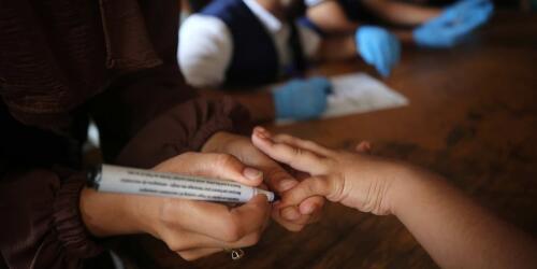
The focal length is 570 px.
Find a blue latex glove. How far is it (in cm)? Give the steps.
Pixel: (302, 98)
Opposite edges: (275, 107), (330, 89)
Span in pixels = √((330 - 275)² + (107 - 89)²) = 58 px
Actual span ≈ 8.4 cm
Distance = focal length × actual span / span in pixels = 570 × 8.4 / 58 = 82.6 cm
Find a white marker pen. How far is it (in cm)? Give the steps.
Pixel: (170, 184)
Opposite edges: (88, 175), (275, 197)
Span in pixels = √((275 - 88)² + (197 - 175)²) = 188 px
Actual span ≈ 14.0 cm
Distance = focal length × actual span / span in pixels = 570 × 14.0 / 188 = 42.4 cm
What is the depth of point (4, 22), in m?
0.462
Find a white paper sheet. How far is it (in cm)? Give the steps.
Pixel: (359, 96)
Opposite edges: (276, 122), (406, 98)
Span in pixels = √((406 - 276)² + (122 - 98)²) = 132 px
Actual span ≈ 19.8 cm
Distance = focal length × actual span / span in pixels = 570 × 19.8 / 132 = 85.5 cm
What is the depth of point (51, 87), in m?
0.503
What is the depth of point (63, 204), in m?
0.495
